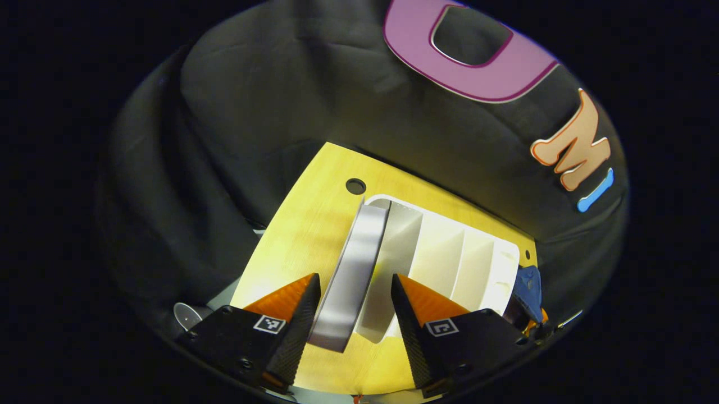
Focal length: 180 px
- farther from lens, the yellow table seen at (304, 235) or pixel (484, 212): Pixel (484, 212)
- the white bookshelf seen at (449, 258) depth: 25.3cm
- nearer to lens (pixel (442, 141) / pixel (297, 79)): Pixel (297, 79)
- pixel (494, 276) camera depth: 23.9cm
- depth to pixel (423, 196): 50.2cm
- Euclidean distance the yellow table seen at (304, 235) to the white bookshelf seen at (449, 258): 27.2cm
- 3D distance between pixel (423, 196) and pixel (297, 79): 46.5cm
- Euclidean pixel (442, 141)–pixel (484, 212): 41.5cm
